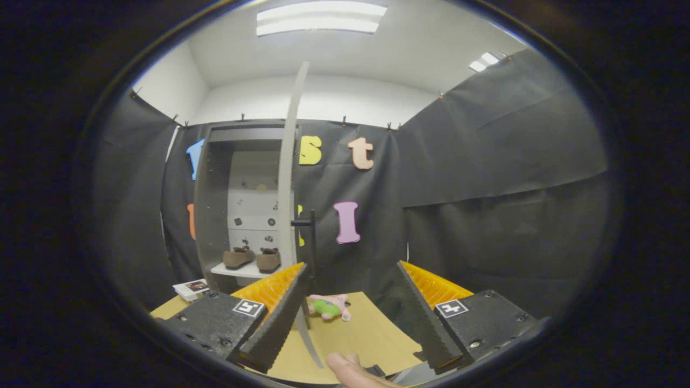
In camera coordinates, the plush toy at pixel (330,307) has a depth of 0.651m.
In camera coordinates, the lowest shelf at pixel (243,272) has a depth of 0.528m.
In camera coordinates, the surface at (460,133) has a depth of 0.741m.
In camera coordinates, the surface at (215,278) has a depth of 0.477m.
In camera coordinates, the surface at (468,259) has a depth of 0.713m.
In camera coordinates, the surface at (232,207) has a depth of 0.738m.
